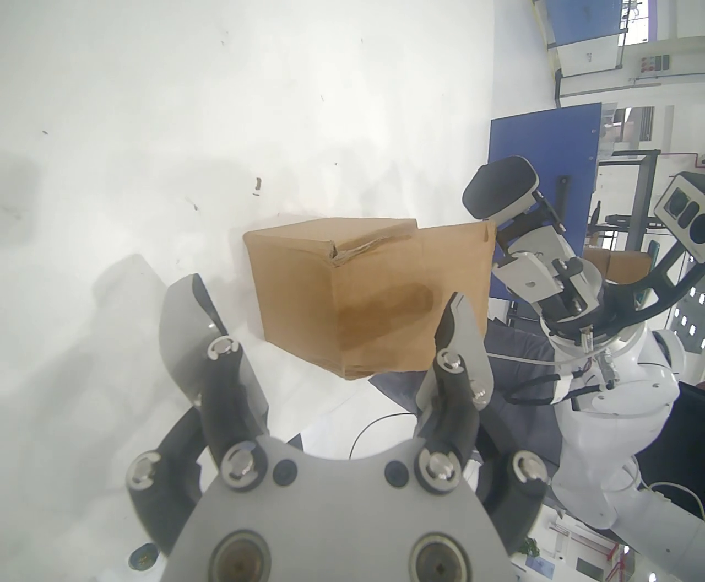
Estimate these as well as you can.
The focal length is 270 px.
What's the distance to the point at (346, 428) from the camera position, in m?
About 1.466 m
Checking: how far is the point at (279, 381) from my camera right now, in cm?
About 21.1 cm
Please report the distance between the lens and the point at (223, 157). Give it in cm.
About 15.5 cm
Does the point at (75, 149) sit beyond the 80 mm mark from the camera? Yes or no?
Yes
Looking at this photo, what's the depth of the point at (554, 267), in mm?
About 175 mm
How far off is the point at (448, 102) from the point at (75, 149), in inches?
About 16.4 in
